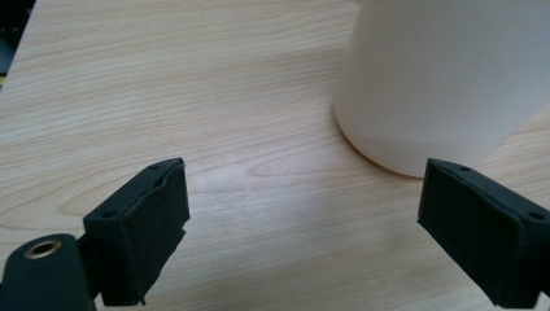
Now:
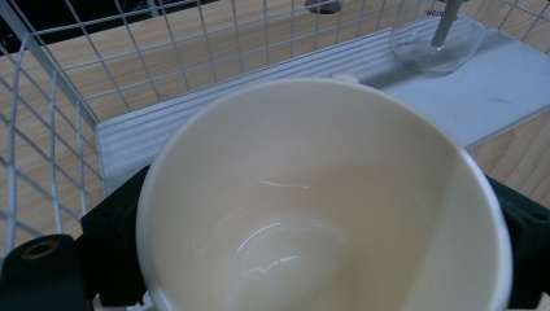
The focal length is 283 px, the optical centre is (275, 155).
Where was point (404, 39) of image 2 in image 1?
out of view
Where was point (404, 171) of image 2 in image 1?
out of view
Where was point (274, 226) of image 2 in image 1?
out of view
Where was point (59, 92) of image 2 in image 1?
out of view
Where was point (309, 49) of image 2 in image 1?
out of view
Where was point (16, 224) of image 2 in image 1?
out of view
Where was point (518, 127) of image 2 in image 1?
out of view
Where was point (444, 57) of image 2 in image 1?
out of view
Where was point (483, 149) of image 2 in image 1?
out of view
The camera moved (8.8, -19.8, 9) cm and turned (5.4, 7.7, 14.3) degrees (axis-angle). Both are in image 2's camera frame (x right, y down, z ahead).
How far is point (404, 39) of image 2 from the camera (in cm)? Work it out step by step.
Same point in image 1: out of view, so can't triangulate
Depth ≈ 24.5 cm
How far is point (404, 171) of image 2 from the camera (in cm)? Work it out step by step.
Same point in image 1: out of view, so can't triangulate
Depth ≈ 9.0 cm
